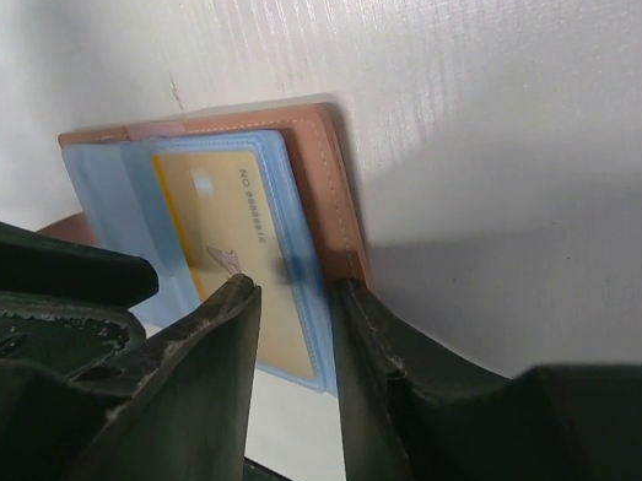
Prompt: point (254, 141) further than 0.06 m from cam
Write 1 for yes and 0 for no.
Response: 1

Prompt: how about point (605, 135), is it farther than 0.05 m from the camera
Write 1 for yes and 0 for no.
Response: 1

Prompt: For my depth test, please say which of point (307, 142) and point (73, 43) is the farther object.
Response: point (73, 43)

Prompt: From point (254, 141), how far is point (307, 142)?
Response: approx. 0.018 m

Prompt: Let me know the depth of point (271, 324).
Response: approx. 0.173 m

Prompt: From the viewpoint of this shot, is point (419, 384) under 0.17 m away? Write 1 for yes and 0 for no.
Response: 1

